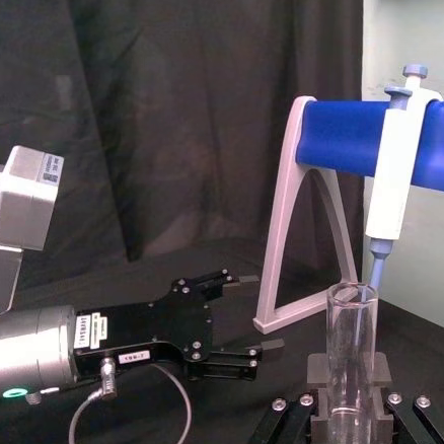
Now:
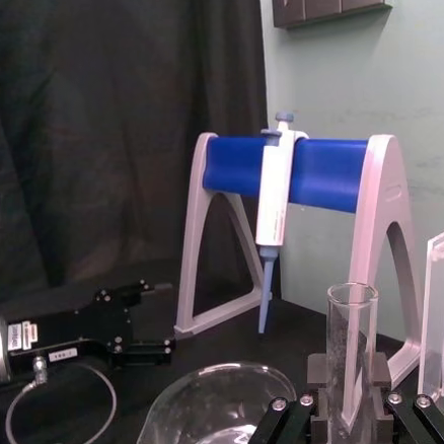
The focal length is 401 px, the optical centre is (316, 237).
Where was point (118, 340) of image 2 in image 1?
[196, 345]
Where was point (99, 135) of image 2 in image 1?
[183, 102]
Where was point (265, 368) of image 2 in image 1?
hidden
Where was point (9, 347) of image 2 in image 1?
[76, 344]
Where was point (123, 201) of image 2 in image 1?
[203, 174]
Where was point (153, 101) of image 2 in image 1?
[239, 66]
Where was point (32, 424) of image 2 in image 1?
[102, 420]
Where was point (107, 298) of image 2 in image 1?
[186, 290]
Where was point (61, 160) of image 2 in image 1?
[144, 128]
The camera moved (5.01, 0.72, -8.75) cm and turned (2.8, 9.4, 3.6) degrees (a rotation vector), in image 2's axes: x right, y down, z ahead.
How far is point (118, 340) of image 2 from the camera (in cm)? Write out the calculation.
Same point in image 1: (196, 345)
Lens distortion: small
Without the rotation = (196, 345) rotated by (-2.8, -9.4, -3.6) degrees = (126, 384)
Parallax in y = 384 − 340 = 44 px
Pixels from centre = 384 − 237 = 147 px
Depth = (focal length × move down − pixels from centre × move ahead) ÷ parallax = (401 × 0.72 − 147 × (-8.75)) ÷ 44 = (288.72 − (-1286.25)) ÷ 44 = 1574.97 ÷ 44 = 35.8 cm
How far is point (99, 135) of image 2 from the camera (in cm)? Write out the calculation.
Same point in image 1: (183, 102)
Lens distortion: small
Without the rotation = (183, 102) rotated by (-2.8, -9.4, -3.6) degrees = (99, 126)
Parallax in y = 126 − 135 = -9 px, too small to triangulate
Depth by eye ≈ 75.1 cm
